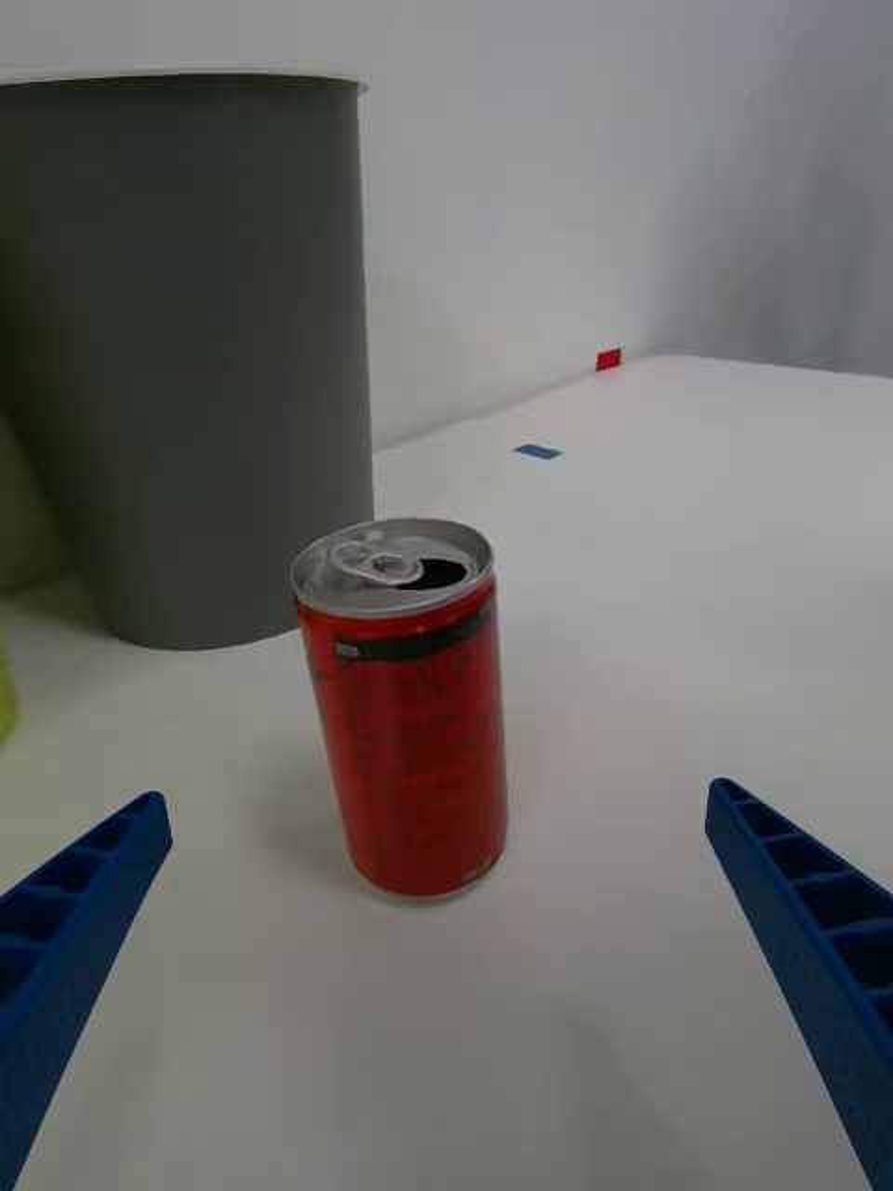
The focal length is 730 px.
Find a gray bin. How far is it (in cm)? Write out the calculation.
Position in the image: (185, 354)
Opposite edges: (172, 74), (194, 649)
Span in pixels = √((194 − 172)² + (649 − 74)²) = 575 px
Physical span ≈ 23.1 cm
Distance from the camera = focal length × physical span ÷ span in pixels = 730 × 23.1 ÷ 575 = 29.3 cm
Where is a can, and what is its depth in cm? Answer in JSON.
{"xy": [410, 708], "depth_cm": 18.0}
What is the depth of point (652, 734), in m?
0.275
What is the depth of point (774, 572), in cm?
37.4
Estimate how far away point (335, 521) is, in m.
0.360
